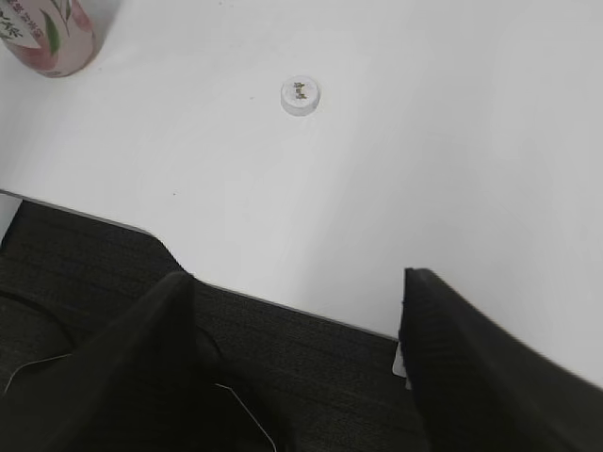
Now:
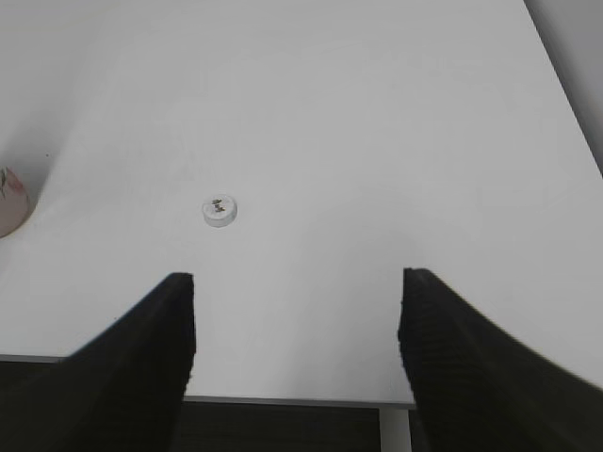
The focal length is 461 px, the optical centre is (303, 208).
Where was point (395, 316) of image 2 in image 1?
[472, 265]
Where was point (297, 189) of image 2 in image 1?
[393, 89]
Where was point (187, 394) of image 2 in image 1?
[234, 291]
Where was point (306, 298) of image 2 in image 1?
[377, 221]
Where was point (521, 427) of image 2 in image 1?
on the gripper
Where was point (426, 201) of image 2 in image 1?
[547, 137]
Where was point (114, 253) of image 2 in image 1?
[178, 122]
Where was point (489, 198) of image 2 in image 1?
out of view
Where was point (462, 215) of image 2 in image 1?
[587, 163]
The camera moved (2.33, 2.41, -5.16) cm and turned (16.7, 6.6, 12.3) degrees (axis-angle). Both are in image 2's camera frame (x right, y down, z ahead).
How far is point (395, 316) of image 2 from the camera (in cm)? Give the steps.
Match in image 1: (472, 265)
Lens distortion: small
Without the rotation = (472, 265) rotated by (-16.7, -6.6, -12.3) degrees = (447, 370)
Disparity in y = 370 - 316 = 54 px
Pixels from centre = 370 - 208 = 162 px
Depth = (focal length * move down - pixels from centre * move ahead) / disparity = (461 * 2.41 - 162 * (-5.16)) / 54 = (1111.01 - (-835.92)) / 54 = 1946.93 / 54 = 36.1 cm
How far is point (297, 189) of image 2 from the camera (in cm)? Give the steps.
Match in image 1: (393, 89)
Lens distortion: small
Without the rotation = (393, 89) rotated by (-16.7, -6.6, -12.3) degrees = (325, 216)
Disparity in x = 325 - 297 = 28 px
Pixels from centre = 325 - 303 = 22 px
Depth = (focal length * move right - pixels from centre * move ahead) / disparity = (461 * 2.33 - 22 * (-5.16)) / 28 = (1074.13 - (-113.52)) / 28 = 1187.65 / 28 = 42.4 cm
